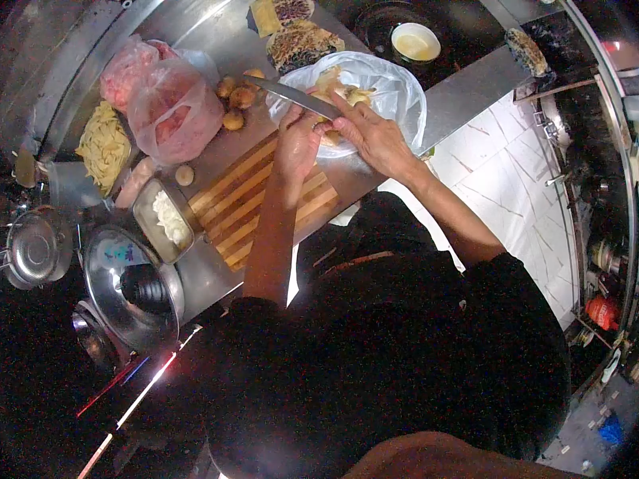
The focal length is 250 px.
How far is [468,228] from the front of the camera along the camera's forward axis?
0.313 m

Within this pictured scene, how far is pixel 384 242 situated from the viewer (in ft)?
1.792

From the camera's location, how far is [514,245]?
1445 mm

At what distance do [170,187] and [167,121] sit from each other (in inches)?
9.03

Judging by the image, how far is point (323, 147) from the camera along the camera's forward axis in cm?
46.1

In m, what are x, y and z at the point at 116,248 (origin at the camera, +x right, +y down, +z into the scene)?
(-0.538, 0.029, 0.486)

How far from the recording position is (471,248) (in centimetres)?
32.7

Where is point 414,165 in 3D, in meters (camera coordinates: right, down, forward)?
(0.131, -0.102, 0.310)

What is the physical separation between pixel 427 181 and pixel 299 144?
182mm

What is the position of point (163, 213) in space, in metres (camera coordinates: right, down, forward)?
(-0.395, -0.063, 0.527)

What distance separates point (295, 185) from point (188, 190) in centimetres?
33.1

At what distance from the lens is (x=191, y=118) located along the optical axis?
0.358 m

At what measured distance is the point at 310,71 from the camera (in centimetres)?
40.2

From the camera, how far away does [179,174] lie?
0.505 metres

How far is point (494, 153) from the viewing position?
123.2 cm
